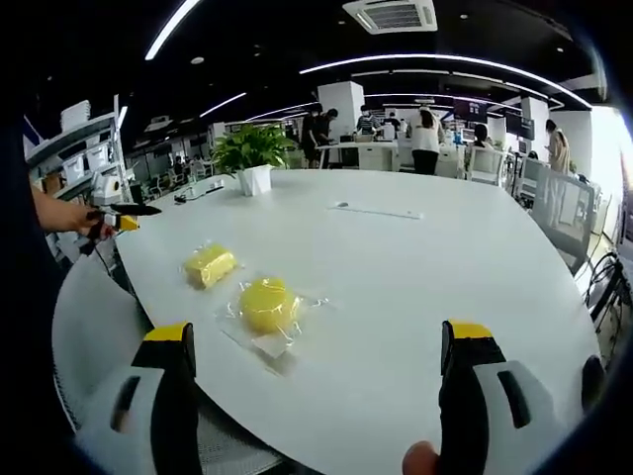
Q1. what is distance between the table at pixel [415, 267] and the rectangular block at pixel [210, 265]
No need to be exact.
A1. 376 mm

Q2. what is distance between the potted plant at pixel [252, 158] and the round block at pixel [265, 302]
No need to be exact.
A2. 700 mm

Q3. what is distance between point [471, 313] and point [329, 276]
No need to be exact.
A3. 243 mm

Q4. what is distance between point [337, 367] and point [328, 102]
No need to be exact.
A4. 5789 mm

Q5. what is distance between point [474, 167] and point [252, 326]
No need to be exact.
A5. 2438 mm

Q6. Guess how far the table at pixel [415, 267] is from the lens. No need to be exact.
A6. 341 mm

